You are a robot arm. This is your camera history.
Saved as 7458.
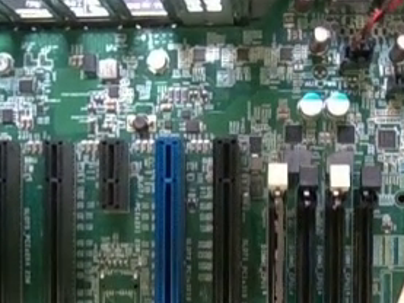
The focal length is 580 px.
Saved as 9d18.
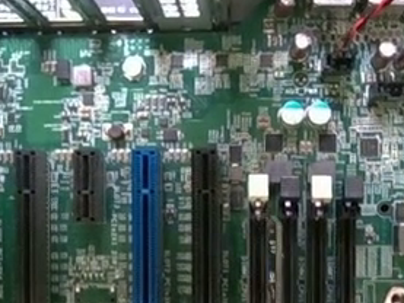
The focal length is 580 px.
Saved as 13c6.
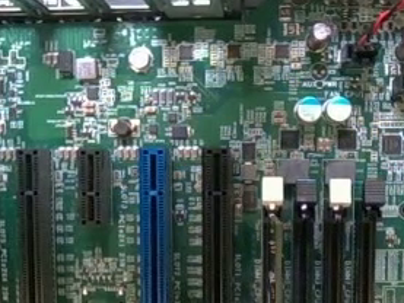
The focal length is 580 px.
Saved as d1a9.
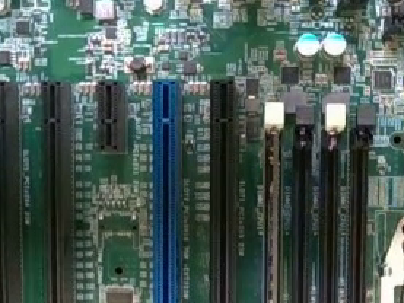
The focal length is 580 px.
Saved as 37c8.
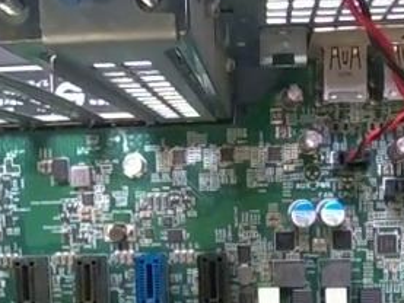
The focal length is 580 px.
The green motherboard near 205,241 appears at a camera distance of 19.2 cm.
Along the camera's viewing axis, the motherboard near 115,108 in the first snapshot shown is 21.8 cm out.
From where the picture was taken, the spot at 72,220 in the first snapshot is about 21.3 cm away.
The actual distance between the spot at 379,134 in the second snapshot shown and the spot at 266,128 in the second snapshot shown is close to 4.0 cm.
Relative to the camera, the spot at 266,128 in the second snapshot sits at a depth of 20.6 cm.
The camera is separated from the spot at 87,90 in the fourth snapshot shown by 22.1 cm.
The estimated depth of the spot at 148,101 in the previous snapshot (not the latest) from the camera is 21.8 cm.
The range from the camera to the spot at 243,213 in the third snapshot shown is 19.3 cm.
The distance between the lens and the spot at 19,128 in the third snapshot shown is 20.2 cm.
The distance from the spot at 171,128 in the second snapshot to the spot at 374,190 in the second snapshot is 7.5 cm.
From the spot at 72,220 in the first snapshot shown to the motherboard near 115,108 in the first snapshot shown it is 4.5 cm.
